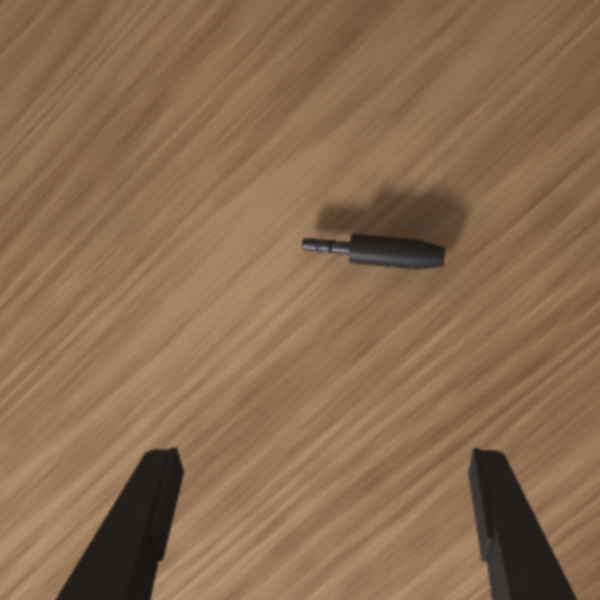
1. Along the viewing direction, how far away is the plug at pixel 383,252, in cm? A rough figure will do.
It's about 17 cm away.
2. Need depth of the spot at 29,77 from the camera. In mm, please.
That's 215 mm.
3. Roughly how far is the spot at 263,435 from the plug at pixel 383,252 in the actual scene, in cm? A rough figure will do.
Looks like 6 cm.
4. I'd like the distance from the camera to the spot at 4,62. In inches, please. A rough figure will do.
It's roughly 9 in from the lens.
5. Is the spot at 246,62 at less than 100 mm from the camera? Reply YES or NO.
NO.
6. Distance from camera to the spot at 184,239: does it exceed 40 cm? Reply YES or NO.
NO.
